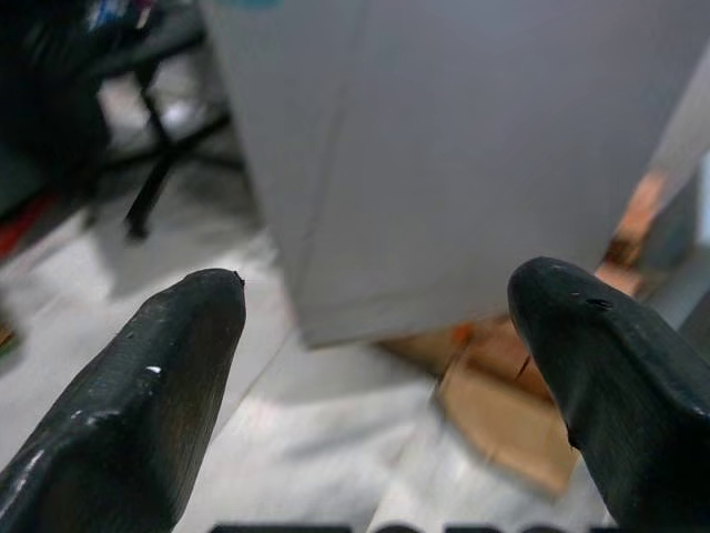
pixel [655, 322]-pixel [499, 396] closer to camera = pixel [655, 322]
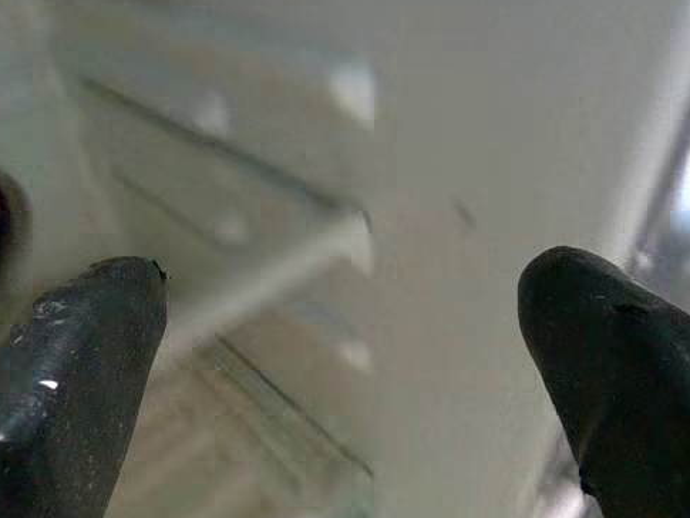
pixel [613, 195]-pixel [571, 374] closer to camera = pixel [571, 374]
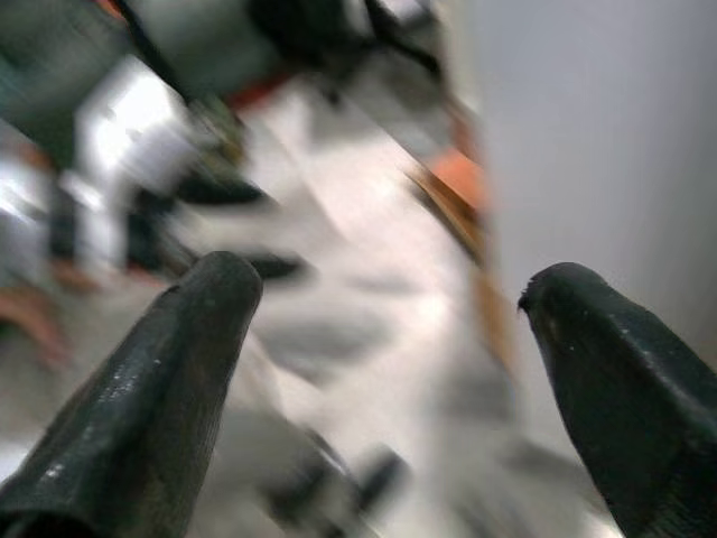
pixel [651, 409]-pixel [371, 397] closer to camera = pixel [651, 409]
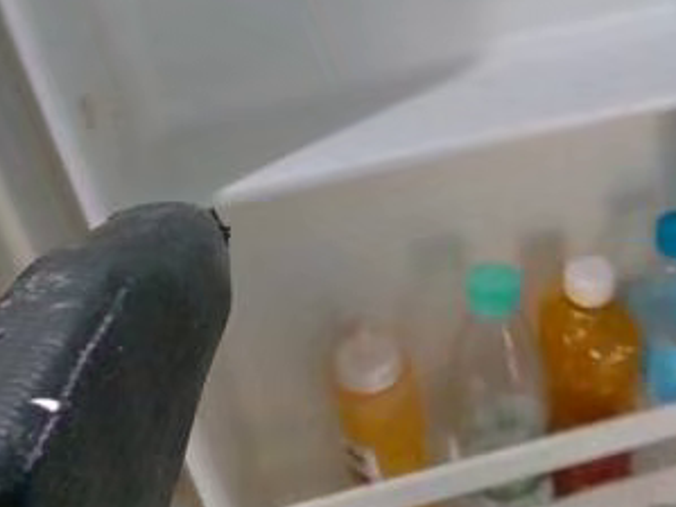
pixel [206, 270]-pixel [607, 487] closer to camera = pixel [206, 270]
